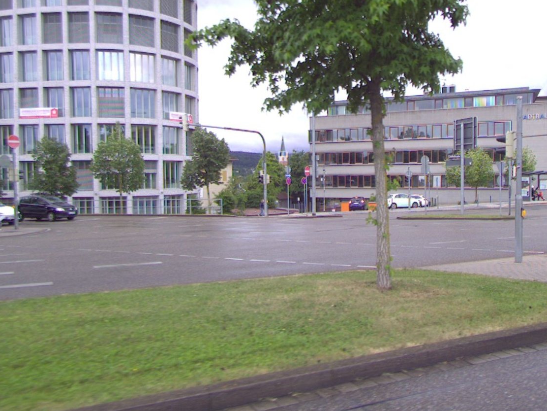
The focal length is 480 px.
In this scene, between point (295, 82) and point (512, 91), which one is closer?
point (295, 82)

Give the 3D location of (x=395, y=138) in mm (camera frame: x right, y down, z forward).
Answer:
(16943, -8908, 65693)

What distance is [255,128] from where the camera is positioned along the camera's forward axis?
103 ft

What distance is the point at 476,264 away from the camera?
31.5ft

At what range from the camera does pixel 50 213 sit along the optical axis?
30.2 meters

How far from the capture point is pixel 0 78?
174ft

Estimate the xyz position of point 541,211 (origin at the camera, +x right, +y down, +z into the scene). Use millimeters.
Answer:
(15839, 316, 27298)

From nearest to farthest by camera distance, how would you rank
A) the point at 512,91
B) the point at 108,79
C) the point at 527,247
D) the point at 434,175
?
the point at 512,91 < the point at 527,247 < the point at 108,79 < the point at 434,175

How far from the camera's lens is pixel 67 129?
5127 cm

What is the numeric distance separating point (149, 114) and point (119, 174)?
16510 millimetres

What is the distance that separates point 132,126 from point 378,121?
177 ft

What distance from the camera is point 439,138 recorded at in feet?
206

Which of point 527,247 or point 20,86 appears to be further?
point 20,86

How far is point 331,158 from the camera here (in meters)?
70.2

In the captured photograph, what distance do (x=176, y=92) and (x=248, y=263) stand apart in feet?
156

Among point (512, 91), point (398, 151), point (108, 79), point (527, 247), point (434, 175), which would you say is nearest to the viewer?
point (512, 91)

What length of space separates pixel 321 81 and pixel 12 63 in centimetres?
5424

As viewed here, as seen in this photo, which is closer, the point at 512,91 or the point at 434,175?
the point at 512,91

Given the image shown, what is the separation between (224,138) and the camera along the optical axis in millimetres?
34097

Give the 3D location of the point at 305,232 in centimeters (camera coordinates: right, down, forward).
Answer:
(116, 93, 1711)

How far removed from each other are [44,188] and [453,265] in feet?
122

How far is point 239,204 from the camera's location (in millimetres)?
50326

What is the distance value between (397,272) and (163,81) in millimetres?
48948
